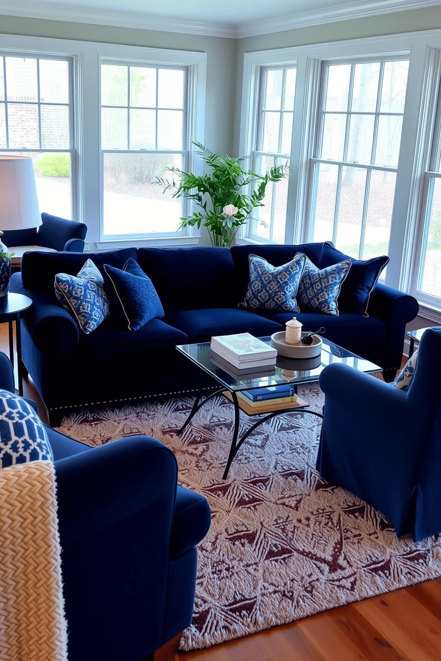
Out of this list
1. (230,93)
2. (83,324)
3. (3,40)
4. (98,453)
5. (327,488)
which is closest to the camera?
(98,453)

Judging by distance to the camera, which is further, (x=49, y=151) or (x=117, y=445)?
(x=49, y=151)

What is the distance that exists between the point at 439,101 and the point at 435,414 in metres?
2.95

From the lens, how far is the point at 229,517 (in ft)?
9.22

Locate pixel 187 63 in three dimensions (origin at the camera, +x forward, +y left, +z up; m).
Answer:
(6.41, 0.33, 2.69)

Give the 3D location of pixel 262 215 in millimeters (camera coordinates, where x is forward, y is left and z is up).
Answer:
(6684, -446, 1207)

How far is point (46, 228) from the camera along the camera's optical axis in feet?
19.0

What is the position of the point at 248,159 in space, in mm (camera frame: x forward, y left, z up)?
(6742, -294, 1815)

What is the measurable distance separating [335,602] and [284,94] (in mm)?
5039

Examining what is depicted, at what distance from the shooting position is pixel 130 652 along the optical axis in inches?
73.3

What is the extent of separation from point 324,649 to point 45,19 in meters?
5.58

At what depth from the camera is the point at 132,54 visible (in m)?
6.11

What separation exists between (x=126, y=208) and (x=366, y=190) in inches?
101

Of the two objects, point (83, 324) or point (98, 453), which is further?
point (83, 324)

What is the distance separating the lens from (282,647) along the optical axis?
2121mm

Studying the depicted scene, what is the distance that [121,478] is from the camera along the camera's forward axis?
1.64 m

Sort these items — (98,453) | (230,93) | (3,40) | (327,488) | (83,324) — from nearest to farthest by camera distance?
(98,453) → (327,488) → (83,324) → (3,40) → (230,93)

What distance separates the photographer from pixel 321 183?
5.84m

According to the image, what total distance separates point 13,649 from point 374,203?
176 inches

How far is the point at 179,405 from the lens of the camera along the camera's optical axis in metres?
3.94

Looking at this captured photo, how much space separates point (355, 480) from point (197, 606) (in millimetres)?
993

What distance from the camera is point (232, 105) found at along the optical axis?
22.3 feet

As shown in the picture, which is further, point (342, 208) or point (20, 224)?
point (342, 208)
